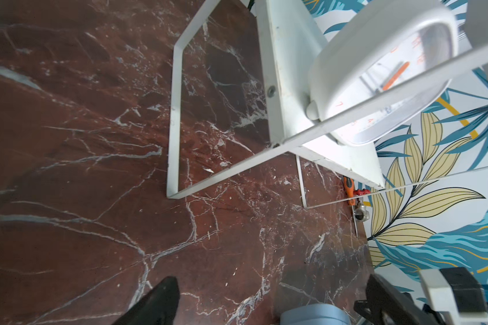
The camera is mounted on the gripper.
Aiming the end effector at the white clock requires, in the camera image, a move up.
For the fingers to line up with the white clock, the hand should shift 2.7 inches to the right.
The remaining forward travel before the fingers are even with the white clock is 2.5 inches.
